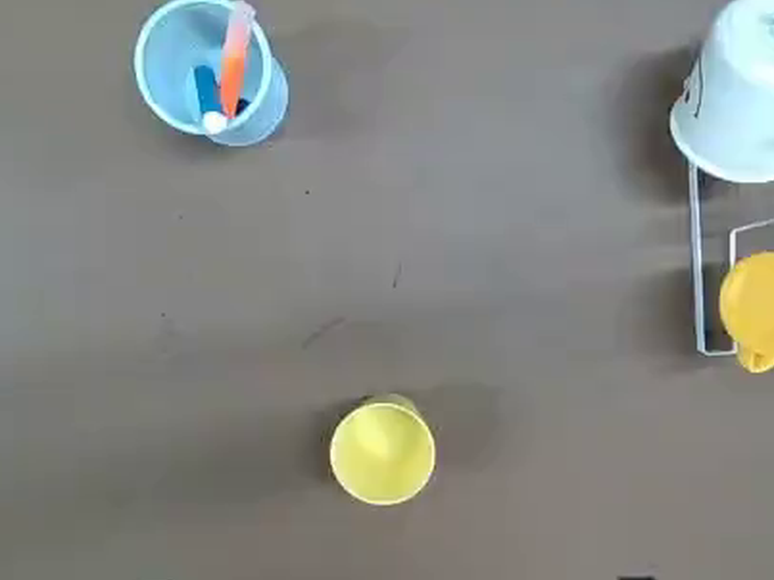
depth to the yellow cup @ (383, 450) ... 59.6 cm
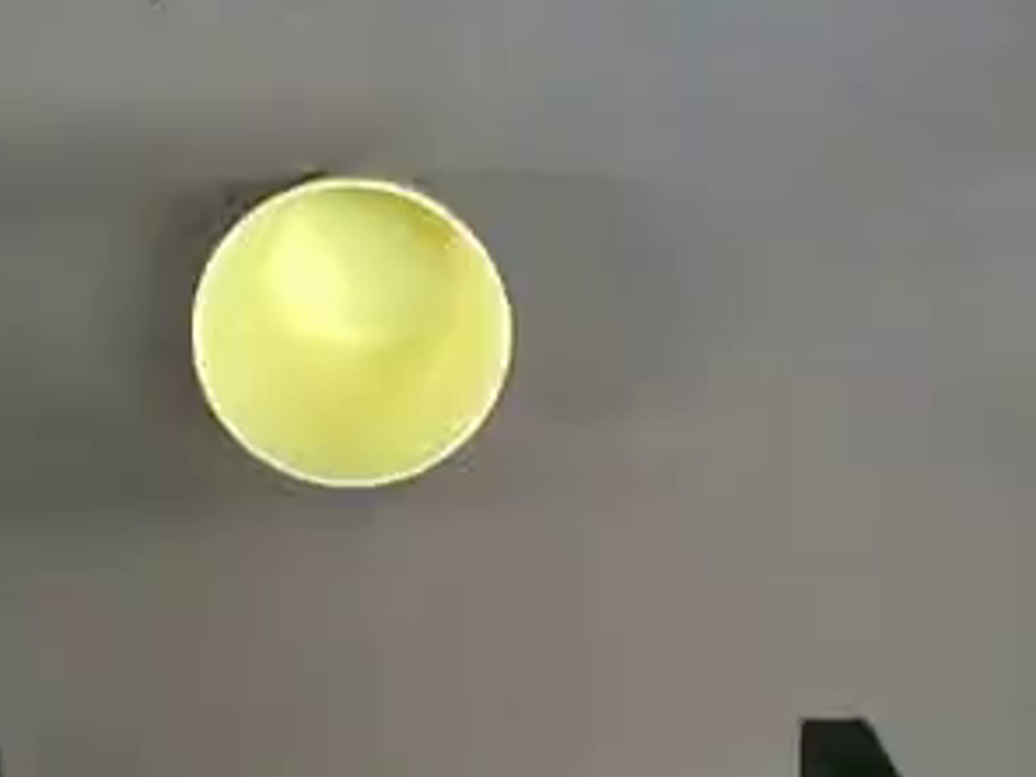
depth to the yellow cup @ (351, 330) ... 38.2 cm
